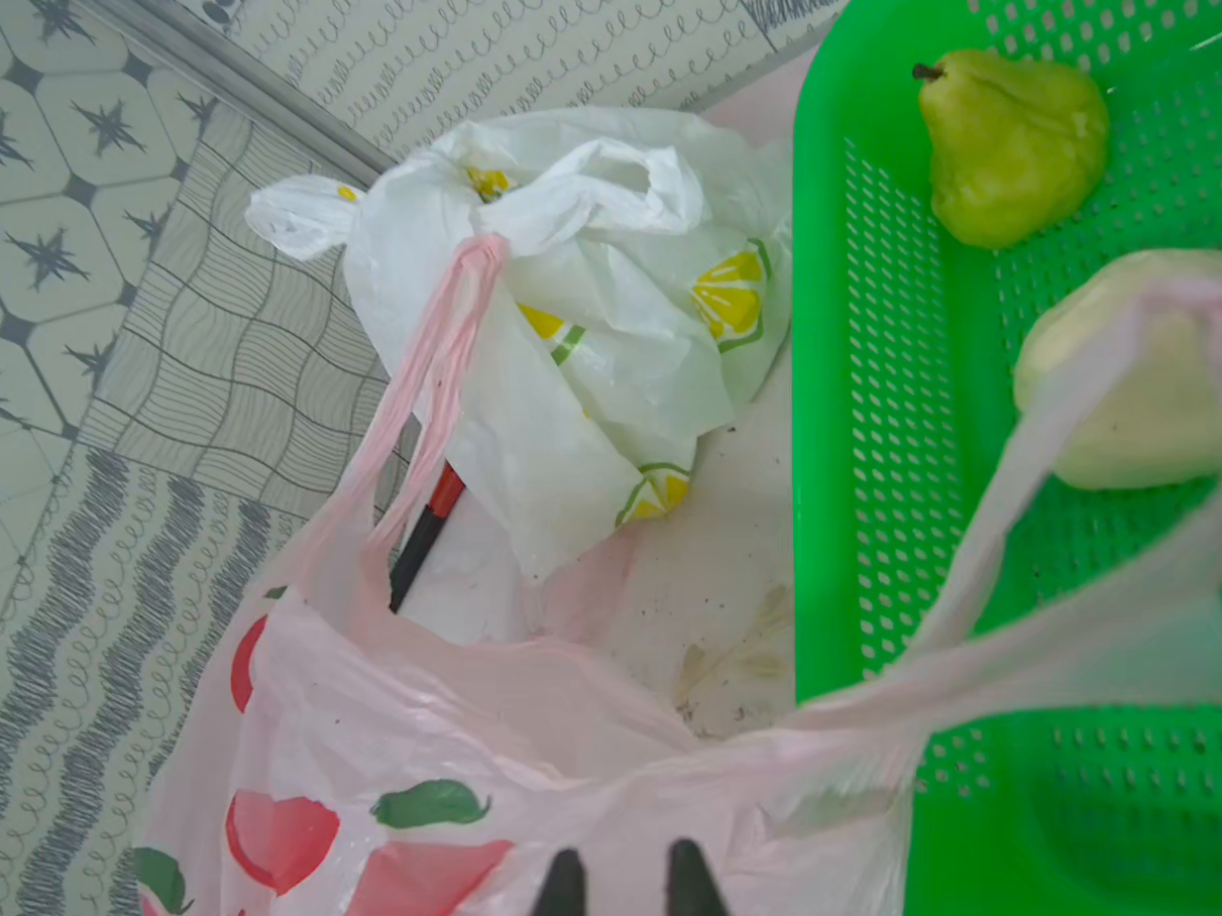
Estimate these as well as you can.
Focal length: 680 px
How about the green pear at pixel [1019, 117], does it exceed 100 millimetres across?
Nope.

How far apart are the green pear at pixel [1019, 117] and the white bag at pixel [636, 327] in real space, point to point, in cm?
17.0 centimetres.

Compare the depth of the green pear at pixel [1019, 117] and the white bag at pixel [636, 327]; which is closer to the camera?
The green pear.

